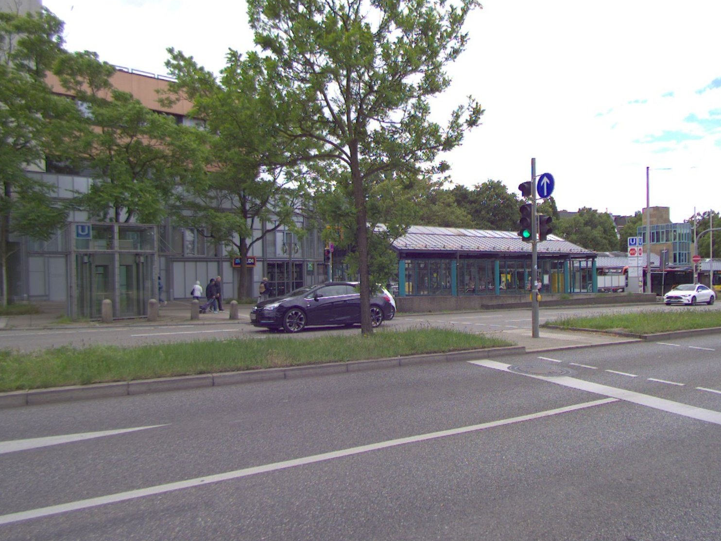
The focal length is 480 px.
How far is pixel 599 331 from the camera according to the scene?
11.7 meters

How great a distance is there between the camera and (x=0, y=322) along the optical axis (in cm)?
1609

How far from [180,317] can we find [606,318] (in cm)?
1456

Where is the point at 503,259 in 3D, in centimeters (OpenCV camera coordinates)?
(849, -63, 2800)

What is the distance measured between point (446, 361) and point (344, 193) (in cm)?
368

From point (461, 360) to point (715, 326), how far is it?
9304 millimetres

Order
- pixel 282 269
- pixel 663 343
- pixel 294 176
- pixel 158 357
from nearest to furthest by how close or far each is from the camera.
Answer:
pixel 158 357 → pixel 663 343 → pixel 294 176 → pixel 282 269

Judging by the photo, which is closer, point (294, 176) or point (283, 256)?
point (294, 176)

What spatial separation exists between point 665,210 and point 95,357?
77.5 metres

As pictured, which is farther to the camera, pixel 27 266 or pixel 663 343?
pixel 27 266

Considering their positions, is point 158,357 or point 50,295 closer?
point 158,357

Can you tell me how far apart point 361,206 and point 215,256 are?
27740 mm

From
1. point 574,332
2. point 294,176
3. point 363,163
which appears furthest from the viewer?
point 294,176

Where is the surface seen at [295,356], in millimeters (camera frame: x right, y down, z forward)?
(-990, 1256, 7354)

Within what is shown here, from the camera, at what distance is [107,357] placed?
6556mm

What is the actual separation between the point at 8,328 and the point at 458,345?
14.4 metres

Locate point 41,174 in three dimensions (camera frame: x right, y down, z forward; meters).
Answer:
(-18.72, -5.42, 29.36)

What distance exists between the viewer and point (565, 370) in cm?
710

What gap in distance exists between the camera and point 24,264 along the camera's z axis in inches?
1135

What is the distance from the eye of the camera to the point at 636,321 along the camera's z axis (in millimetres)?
11980

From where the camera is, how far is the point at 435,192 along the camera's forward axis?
121 ft

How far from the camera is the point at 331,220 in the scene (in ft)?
31.2

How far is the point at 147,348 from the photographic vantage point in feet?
23.3
